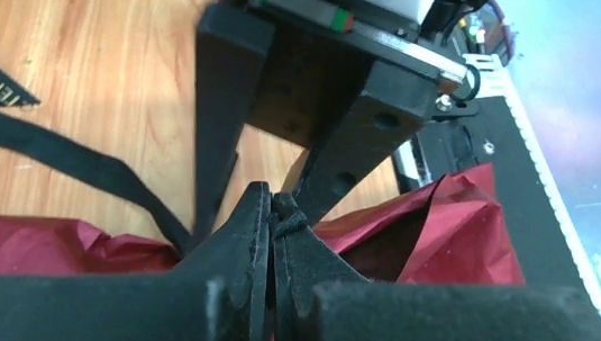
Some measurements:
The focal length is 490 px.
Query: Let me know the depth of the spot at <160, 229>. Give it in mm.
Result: 323 millimetres
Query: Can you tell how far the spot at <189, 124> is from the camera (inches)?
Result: 14.3 inches
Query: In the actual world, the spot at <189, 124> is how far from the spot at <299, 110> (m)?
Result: 0.202 metres
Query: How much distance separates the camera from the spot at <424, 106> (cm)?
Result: 13.5 centimetres
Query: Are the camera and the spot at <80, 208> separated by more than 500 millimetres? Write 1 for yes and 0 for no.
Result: 0
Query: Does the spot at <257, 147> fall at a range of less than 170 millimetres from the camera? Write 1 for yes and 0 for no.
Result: 0
